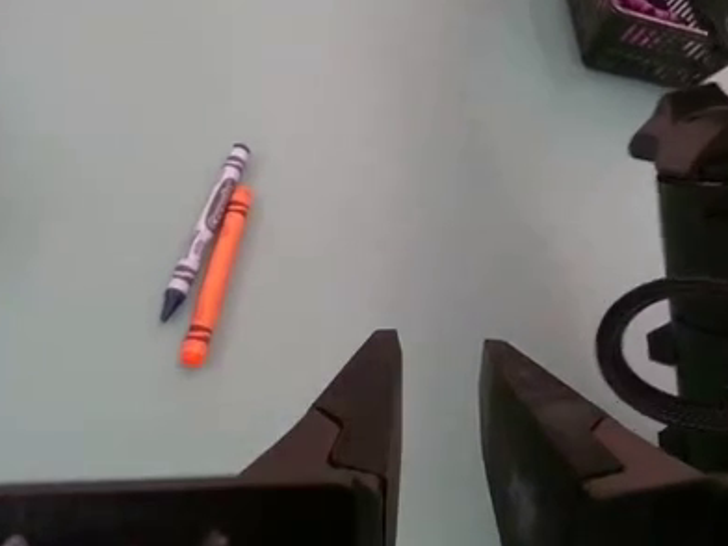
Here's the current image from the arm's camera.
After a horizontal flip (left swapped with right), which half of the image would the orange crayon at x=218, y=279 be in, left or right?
right
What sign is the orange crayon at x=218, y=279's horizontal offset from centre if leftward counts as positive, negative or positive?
positive
